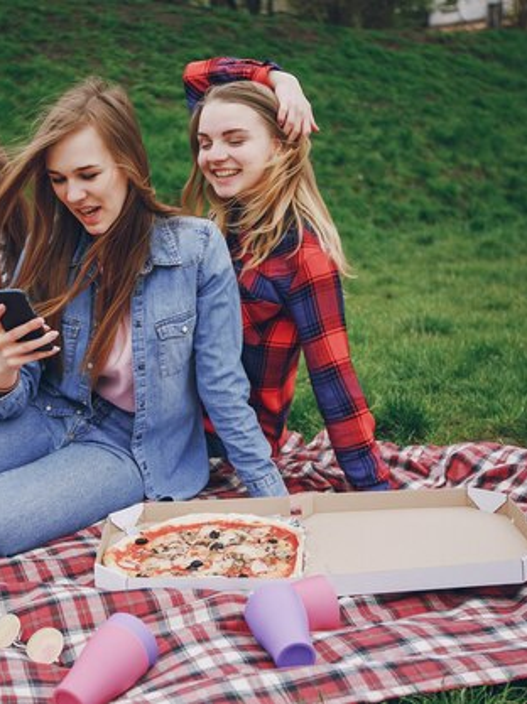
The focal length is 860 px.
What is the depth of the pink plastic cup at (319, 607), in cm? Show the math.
Edges: (309, 577), (329, 630)
Physical size ~ 16.1 cm
Size in the image = sqrt((329 - 309)**2 + (630 - 577)**2) = 57 px
Depth = focal length * physical size / size in the image = 860 * 16.1 / 57 = 242.9 cm
